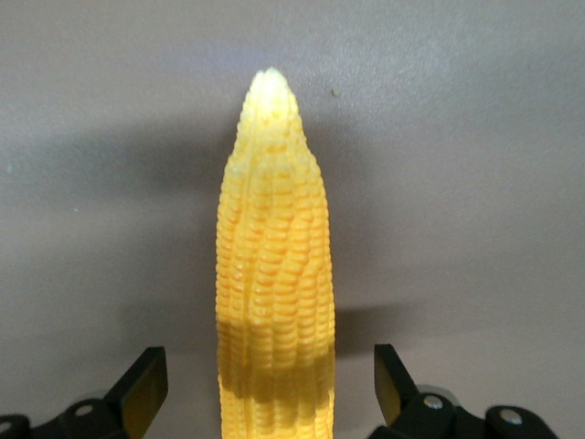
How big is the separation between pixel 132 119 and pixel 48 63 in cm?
3.8

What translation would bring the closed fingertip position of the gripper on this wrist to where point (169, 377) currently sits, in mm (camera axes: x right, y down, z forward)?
(-54, 21, 17)

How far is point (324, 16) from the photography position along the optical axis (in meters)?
0.14

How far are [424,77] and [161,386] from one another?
166 mm

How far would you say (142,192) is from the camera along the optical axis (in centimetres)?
15.5

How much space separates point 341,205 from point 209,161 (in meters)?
0.06

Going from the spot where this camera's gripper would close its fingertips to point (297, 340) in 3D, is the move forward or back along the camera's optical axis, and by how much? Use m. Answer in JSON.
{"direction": "back", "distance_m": 0.035}

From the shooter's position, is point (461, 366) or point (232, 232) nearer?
point (232, 232)

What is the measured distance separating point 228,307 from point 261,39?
104 millimetres

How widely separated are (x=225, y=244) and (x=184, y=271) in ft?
0.16

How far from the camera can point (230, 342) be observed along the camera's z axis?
0.13 m

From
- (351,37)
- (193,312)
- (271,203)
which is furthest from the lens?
(193,312)

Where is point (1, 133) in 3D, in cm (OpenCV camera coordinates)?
(-12.3, -3.7, 14.7)

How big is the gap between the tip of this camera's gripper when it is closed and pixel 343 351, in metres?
0.04

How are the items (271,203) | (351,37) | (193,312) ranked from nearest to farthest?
(271,203)
(351,37)
(193,312)

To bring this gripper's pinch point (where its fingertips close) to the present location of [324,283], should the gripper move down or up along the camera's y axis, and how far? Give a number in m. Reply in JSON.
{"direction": "up", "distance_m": 0.037}

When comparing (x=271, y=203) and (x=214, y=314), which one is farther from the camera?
(x=214, y=314)

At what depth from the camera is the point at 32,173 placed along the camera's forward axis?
15.2cm

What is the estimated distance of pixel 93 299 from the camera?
0.17 metres

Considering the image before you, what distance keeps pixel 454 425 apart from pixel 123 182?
0.15m

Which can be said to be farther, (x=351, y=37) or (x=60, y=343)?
(x=60, y=343)

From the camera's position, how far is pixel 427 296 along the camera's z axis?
170 millimetres

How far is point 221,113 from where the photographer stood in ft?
0.48

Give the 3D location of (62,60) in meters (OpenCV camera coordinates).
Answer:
(-0.093, -0.064, 0.140)

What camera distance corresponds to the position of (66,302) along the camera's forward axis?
16.8 cm

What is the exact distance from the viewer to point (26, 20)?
136 millimetres

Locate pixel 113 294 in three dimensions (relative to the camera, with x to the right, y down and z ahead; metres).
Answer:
(-0.086, 0.035, 0.168)
